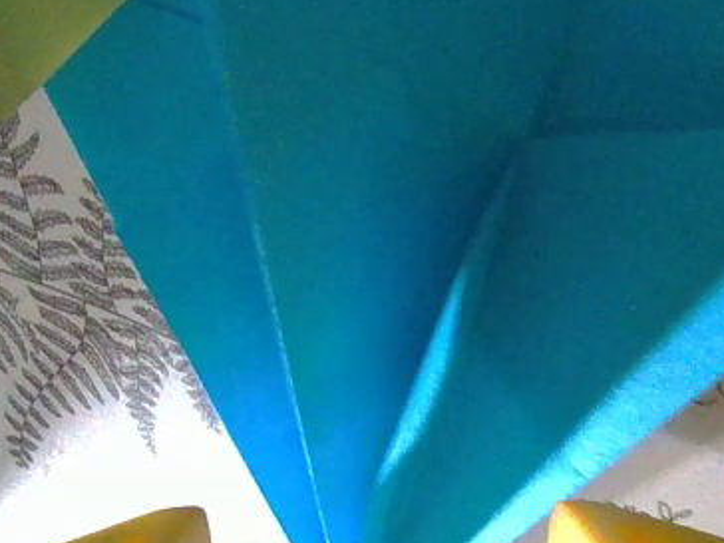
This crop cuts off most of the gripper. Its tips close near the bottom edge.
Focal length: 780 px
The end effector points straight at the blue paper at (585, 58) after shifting 0.024 m right and 0.053 m up.
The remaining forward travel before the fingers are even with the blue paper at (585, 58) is 0.022 m.
